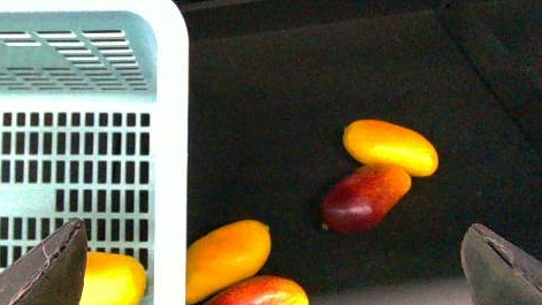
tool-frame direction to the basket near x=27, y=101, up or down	Down.
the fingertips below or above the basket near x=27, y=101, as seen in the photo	Below.
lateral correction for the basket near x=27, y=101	Left.
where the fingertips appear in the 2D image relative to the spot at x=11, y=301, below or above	Above.
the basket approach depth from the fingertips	346 mm.
